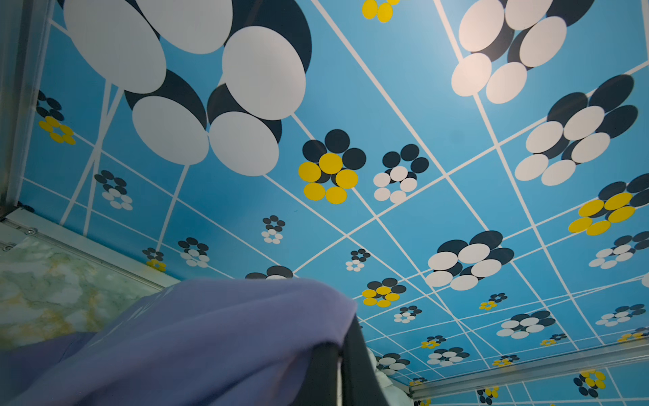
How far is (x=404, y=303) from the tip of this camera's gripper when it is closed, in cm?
51.3

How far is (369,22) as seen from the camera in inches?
8.84

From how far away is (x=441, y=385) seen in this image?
813mm

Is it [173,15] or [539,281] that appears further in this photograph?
[539,281]

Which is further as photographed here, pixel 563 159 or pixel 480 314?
pixel 480 314

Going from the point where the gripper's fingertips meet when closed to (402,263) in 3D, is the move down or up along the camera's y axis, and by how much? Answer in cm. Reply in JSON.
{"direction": "down", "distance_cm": 8.8}

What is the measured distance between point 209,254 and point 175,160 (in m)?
0.21

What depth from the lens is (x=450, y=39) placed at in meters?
0.23

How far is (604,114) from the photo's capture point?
0.27 m

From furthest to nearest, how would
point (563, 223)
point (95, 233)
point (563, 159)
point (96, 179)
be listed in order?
point (95, 233) → point (563, 223) → point (96, 179) → point (563, 159)

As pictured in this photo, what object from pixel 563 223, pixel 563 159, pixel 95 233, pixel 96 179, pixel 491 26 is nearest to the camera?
pixel 491 26

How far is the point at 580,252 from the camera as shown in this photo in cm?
41.5

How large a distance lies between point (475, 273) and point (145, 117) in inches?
23.74

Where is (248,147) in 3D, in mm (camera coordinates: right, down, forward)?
(-122, -53, 309)

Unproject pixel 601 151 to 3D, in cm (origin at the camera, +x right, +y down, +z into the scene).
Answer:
(34.9, -4.5, 29.9)

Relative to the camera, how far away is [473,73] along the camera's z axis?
24.9cm

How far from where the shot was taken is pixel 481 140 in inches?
11.57

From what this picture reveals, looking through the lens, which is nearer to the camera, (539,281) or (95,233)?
(95,233)

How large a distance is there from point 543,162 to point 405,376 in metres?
0.84

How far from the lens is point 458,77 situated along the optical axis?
25.2 cm

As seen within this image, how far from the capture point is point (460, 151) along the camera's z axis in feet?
0.99

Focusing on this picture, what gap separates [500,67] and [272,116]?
261 mm

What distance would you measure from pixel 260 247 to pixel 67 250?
319 millimetres

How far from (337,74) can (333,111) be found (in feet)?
0.13

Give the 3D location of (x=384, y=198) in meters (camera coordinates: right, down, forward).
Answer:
(0.072, 0.014, 0.354)

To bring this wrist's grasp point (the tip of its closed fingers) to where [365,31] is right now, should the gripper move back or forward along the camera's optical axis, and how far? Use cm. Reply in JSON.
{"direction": "forward", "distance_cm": 13.5}

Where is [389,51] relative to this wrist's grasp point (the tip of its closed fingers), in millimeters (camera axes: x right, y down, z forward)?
(54, -185, 145)
